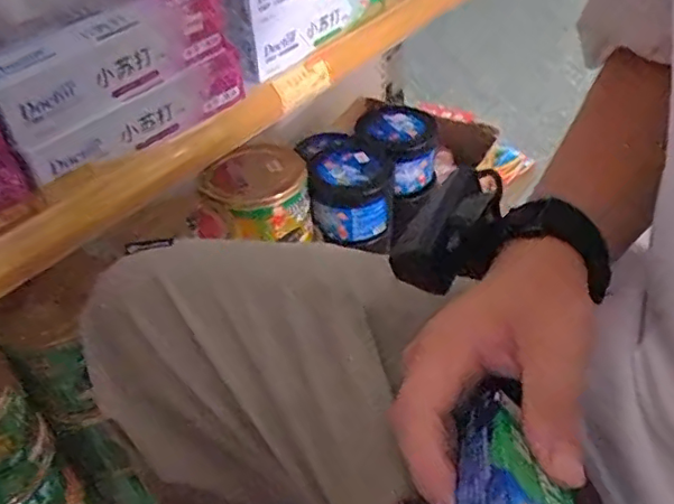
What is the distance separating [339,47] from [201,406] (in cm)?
51.1

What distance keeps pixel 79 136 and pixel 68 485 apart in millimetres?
363

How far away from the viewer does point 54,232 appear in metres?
0.535

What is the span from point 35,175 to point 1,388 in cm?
22.1

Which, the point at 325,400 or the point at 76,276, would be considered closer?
the point at 325,400

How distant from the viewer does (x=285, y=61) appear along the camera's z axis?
717mm

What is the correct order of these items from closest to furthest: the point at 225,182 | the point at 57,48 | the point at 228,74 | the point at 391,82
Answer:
the point at 57,48 → the point at 228,74 → the point at 225,182 → the point at 391,82

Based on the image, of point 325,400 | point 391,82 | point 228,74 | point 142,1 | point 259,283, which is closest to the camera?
point 325,400

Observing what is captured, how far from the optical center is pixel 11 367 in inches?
23.63

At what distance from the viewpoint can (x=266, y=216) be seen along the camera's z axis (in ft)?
2.541

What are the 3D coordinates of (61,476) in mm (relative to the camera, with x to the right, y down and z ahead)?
(-281, 230, 637)

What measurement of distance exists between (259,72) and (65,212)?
266mm

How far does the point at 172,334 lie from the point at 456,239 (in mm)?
219

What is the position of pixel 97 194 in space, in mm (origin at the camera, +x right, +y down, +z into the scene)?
(-210, -50, 561)

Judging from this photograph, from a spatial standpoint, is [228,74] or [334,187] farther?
[334,187]

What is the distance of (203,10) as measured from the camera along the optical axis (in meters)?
0.604

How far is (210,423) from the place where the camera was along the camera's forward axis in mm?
432

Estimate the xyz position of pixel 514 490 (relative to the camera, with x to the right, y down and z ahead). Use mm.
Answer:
(52, 70, 177)

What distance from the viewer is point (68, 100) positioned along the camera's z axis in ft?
1.678

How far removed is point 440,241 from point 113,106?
0.352 metres

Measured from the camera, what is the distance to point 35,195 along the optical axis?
20.40 inches

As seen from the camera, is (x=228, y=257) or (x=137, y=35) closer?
(x=228, y=257)

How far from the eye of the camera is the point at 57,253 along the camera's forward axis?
0.540m
